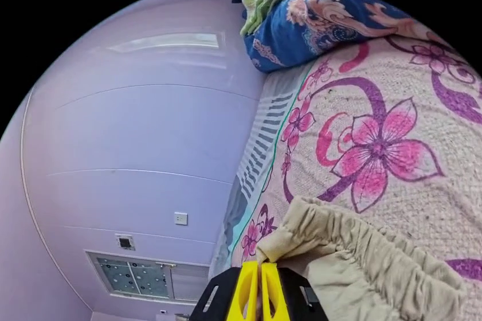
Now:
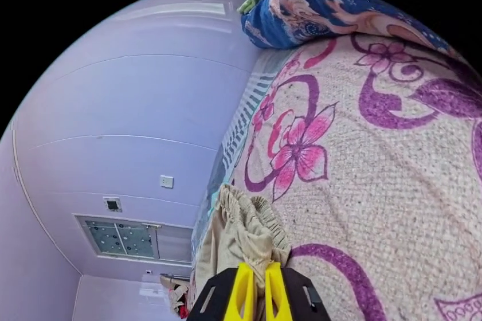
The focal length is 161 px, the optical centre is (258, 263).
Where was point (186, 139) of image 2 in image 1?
[199, 173]
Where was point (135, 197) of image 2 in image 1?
[148, 235]
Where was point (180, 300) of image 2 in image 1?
out of view
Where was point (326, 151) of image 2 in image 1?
[428, 144]
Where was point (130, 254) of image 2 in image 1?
[144, 294]
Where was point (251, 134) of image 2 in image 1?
[282, 152]
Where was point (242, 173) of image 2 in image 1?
[279, 194]
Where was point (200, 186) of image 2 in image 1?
[215, 221]
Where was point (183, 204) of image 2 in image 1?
[198, 242]
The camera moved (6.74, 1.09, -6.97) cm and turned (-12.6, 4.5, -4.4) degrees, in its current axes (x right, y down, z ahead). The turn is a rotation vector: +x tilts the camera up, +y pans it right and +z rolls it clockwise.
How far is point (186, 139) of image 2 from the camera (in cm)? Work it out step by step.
In image 1: (199, 173)
Lens distortion: too large to triangulate
Estimated depth ≈ 69.3 cm
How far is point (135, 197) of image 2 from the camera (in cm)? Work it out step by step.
In image 1: (148, 235)
Lens distortion: too large to triangulate
Estimated depth ≈ 95.1 cm
